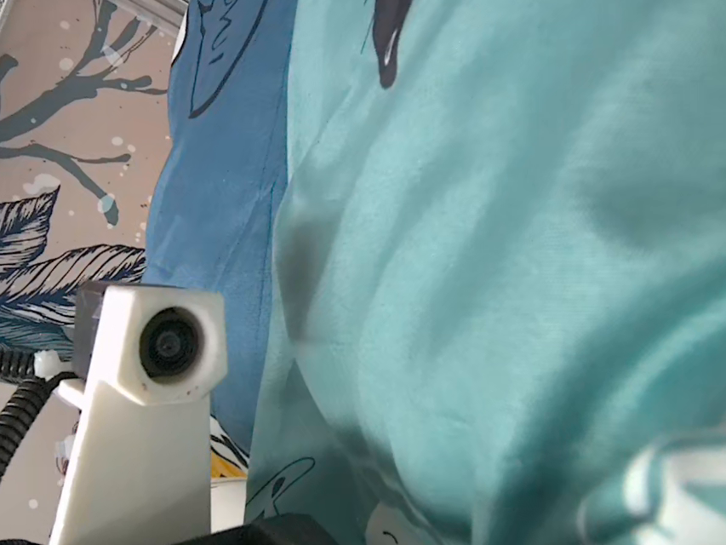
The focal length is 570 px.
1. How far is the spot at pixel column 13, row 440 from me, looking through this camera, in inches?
6.8in
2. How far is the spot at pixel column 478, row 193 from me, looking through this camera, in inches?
4.1in
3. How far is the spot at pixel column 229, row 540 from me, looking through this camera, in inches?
6.2in
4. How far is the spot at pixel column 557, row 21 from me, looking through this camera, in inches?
3.6in
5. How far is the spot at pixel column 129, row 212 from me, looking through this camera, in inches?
31.8in
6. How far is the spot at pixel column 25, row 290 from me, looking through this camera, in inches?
28.7in
